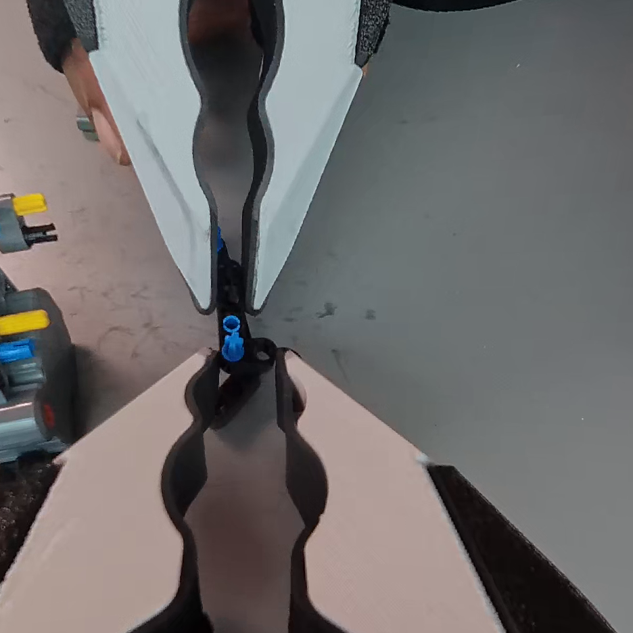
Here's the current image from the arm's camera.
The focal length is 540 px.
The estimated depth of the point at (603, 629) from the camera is 6.7 centimeters.
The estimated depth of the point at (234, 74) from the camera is 24.1 centimeters.
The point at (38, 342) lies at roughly 14.0 centimeters from the camera.
